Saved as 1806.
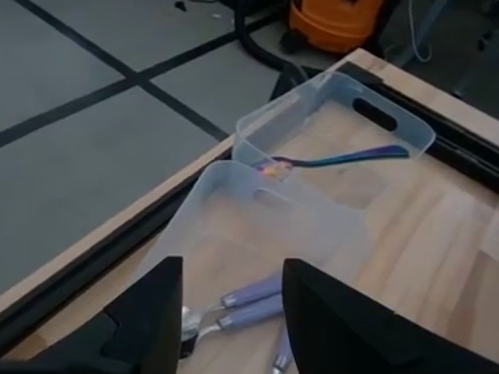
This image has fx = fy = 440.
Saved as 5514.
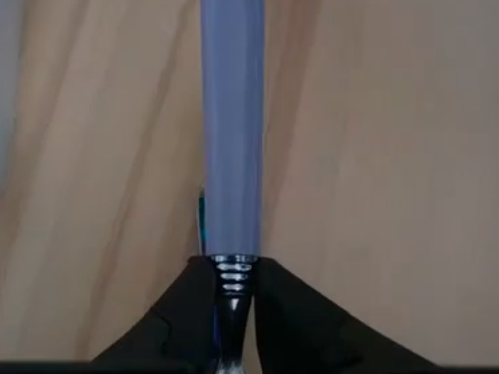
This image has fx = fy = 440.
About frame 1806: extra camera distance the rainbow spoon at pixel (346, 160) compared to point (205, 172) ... 14 centimetres
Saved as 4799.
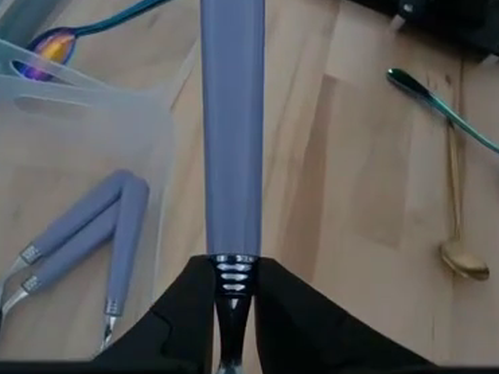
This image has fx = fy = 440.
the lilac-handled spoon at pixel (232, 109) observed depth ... 11 centimetres
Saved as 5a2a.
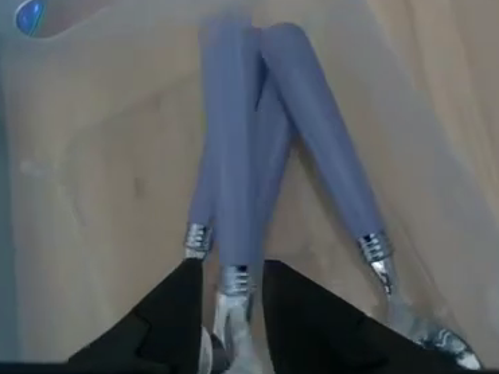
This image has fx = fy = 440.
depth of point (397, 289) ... 16 centimetres
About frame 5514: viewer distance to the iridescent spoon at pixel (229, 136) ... 11 centimetres
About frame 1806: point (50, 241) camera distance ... 129 centimetres
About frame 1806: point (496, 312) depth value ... 44 centimetres
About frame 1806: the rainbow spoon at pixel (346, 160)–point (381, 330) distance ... 43 centimetres
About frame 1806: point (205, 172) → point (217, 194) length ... 8 centimetres
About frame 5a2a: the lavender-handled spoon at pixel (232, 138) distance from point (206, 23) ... 7 centimetres
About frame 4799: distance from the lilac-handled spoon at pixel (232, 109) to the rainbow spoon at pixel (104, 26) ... 29 centimetres
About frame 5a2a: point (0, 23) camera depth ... 19 centimetres
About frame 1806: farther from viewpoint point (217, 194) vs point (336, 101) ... point (336, 101)
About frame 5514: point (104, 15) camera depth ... 16 centimetres
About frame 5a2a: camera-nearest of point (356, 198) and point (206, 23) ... point (356, 198)
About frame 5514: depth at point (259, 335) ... 9 centimetres
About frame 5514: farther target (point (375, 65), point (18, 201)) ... point (375, 65)
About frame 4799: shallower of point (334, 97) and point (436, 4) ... point (334, 97)
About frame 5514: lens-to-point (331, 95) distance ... 17 centimetres
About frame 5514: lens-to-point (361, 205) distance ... 16 centimetres
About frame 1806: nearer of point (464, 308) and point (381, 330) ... point (381, 330)
